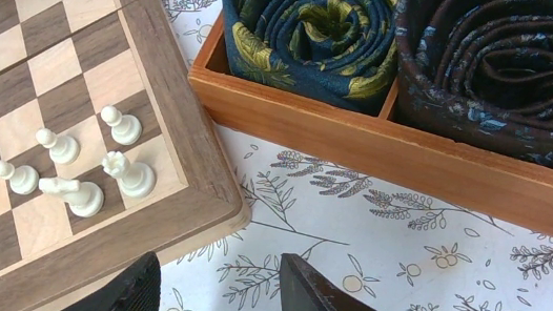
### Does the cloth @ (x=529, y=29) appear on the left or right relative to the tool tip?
right

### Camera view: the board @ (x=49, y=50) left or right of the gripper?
left

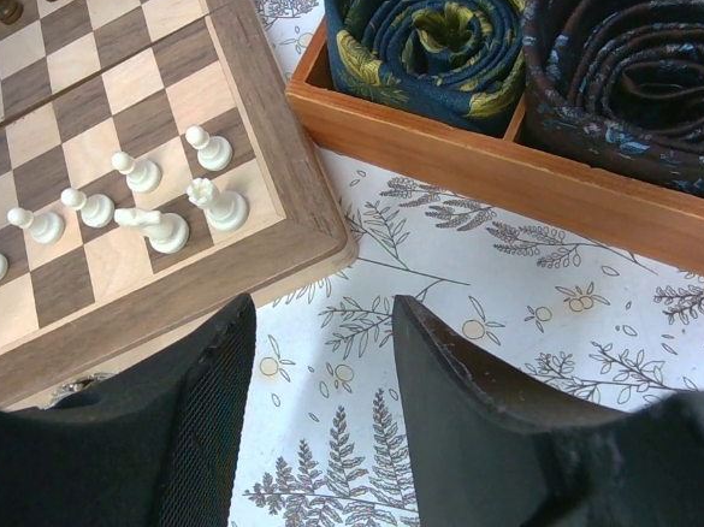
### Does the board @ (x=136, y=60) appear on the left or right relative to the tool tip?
left

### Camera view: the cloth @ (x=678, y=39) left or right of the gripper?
right

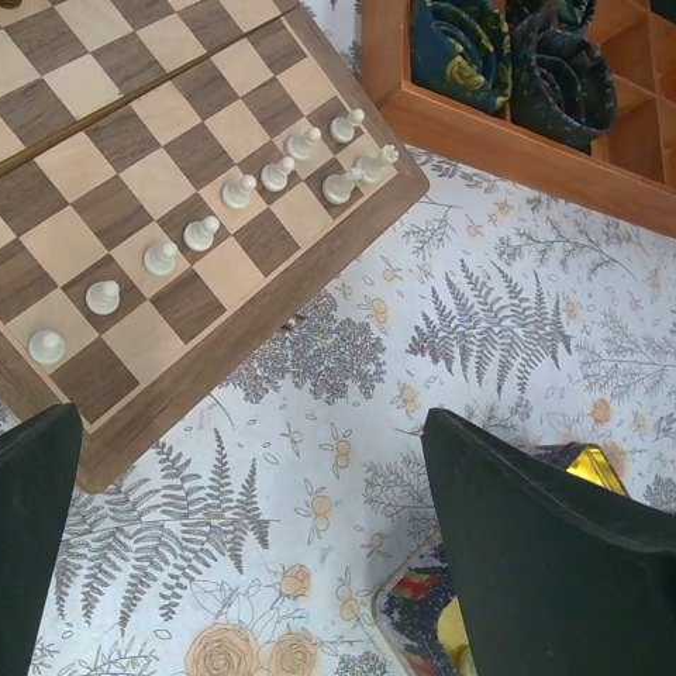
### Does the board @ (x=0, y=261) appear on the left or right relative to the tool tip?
left

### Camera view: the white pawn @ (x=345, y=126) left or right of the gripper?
right

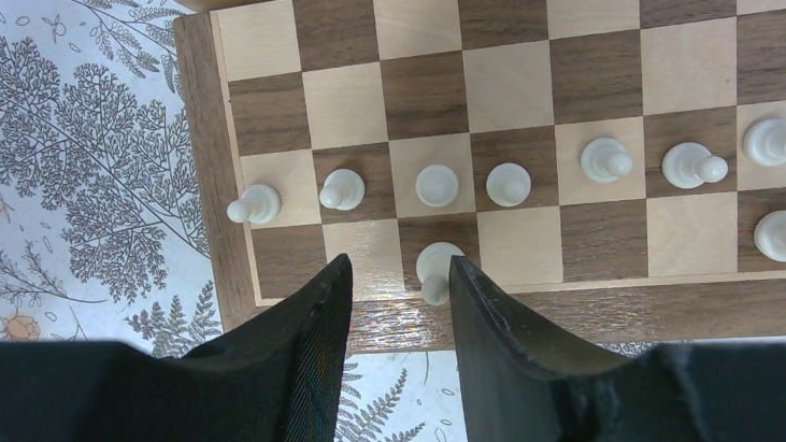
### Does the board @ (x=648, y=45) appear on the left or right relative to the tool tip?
right

